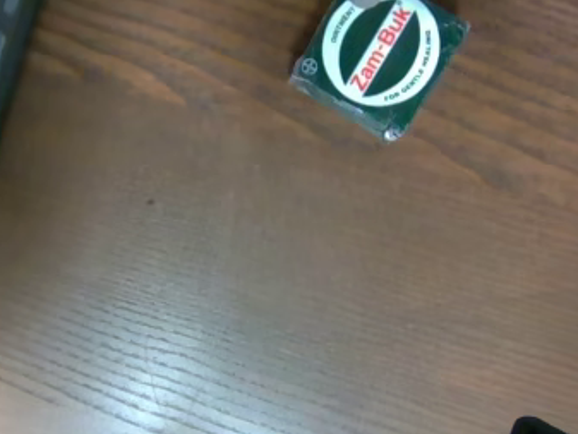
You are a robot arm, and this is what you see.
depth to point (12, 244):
29.5 cm
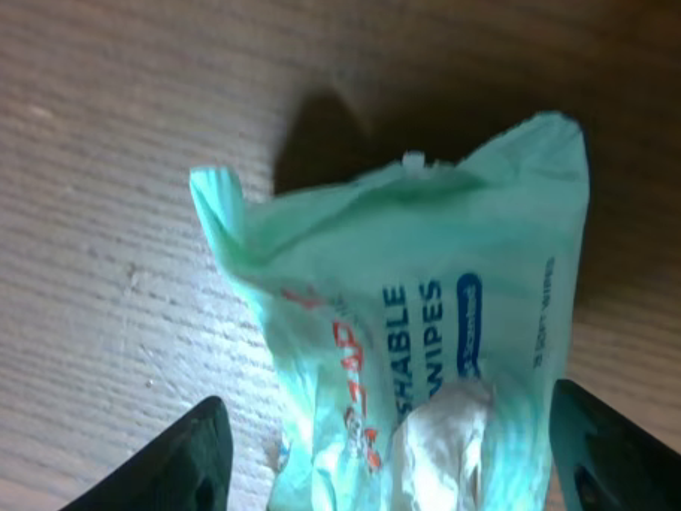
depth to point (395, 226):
8.6 cm
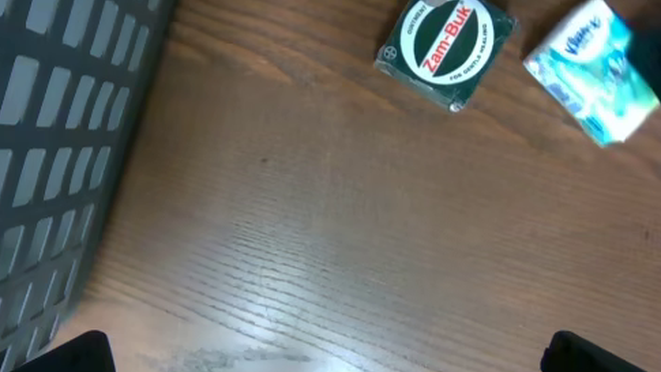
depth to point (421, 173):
30.1 cm
